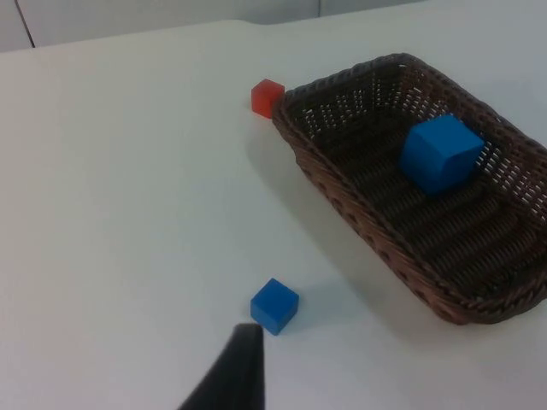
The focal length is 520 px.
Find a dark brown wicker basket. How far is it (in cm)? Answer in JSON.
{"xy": [342, 204], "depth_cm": 46.1}
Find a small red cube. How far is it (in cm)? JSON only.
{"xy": [267, 96], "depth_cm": 58.3}
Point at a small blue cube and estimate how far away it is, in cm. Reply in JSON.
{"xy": [273, 304], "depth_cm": 42.0}
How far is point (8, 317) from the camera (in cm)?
43.3
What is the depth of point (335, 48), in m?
0.695
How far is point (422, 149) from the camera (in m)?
0.493
